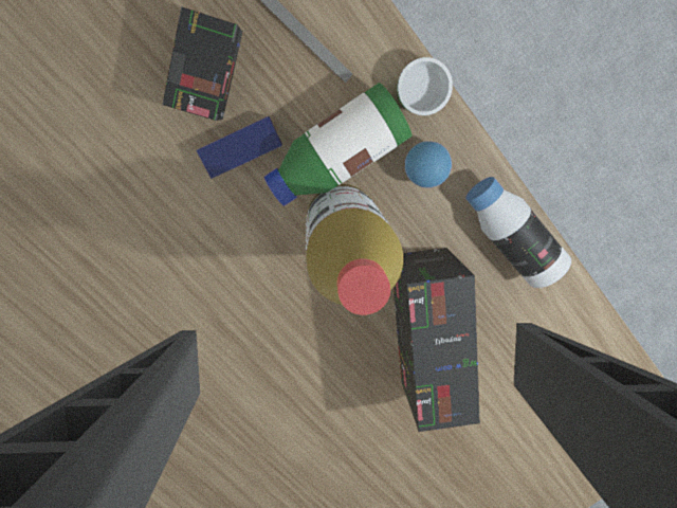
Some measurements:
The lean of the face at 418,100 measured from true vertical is 90 deg.
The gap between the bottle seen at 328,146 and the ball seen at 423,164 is 1.0 cm.
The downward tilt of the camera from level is 73 deg.
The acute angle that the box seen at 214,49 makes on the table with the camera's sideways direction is 74 deg.
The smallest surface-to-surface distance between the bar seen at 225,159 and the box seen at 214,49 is 1.4 cm.
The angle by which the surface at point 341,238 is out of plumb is 28 deg.
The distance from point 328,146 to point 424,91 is 10.5 cm.
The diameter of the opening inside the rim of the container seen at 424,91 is 4.0 cm.
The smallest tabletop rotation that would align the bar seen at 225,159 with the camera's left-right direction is 24 deg.
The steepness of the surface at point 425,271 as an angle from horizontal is 90 deg.
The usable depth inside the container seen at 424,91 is 1.7 cm.
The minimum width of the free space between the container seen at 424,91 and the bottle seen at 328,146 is 0.8 cm.
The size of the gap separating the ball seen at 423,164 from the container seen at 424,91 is 2.2 cm.
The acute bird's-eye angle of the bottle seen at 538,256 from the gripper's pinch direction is 48 deg.
